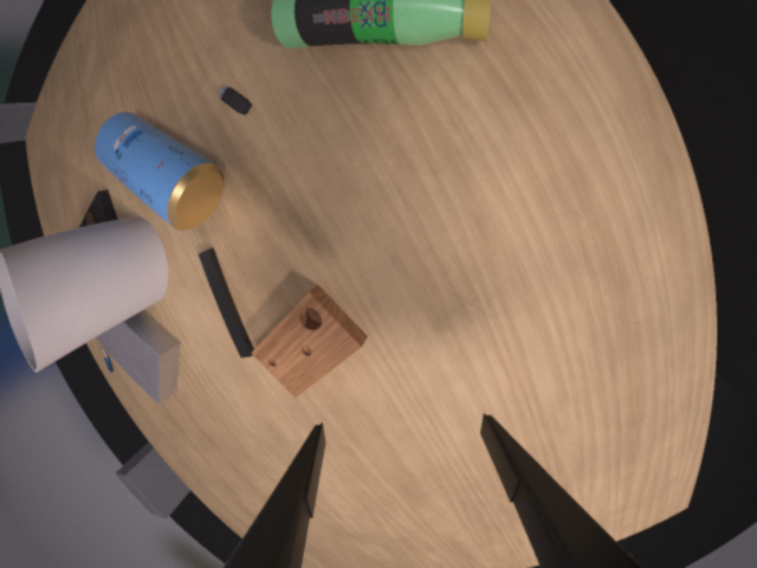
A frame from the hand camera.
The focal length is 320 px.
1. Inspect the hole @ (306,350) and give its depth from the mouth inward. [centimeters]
0.4 centimeters
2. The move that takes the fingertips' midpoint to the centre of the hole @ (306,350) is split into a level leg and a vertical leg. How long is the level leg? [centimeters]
8.4 centimeters
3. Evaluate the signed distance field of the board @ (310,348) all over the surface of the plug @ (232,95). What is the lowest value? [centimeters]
13.4 centimeters
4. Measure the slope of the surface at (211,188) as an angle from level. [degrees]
90°
